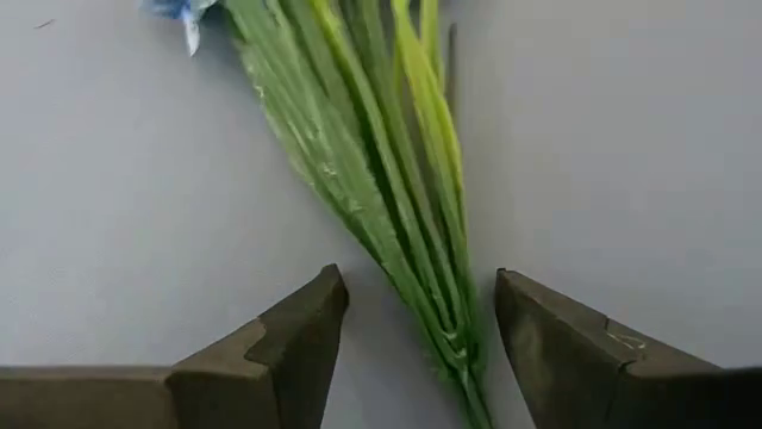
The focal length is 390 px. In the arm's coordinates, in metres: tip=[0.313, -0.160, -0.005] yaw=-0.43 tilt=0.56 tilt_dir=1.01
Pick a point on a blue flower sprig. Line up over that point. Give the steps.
Blue flower sprig: pixel (381, 179)
Spot straight below the gripper: (420, 285)
Gap right in the picture: about -0.012 m
Gap up in the picture: about 0.028 m
Picture right, in the arm's axes = (cos(yaw), sin(yaw)) = (cos(-0.43), sin(-0.43)) = (0.909, -0.417)
Picture up, in the arm's axes = (-sin(yaw), cos(yaw)) = (0.417, 0.909)
Move = gap right * picture right + gap up * picture up = -0.012 * (0.909, -0.417) + 0.028 * (0.417, 0.909) = (0.001, 0.030) m
Goal = tip + move = (0.313, -0.160) + (0.001, 0.030) = (0.314, -0.130) m
Length of the move = sqrt(0.001^2 + 0.030^2) = 0.030 m
Lined up before the move (within 0.02 m)? 0.030 >= 0.02, so no
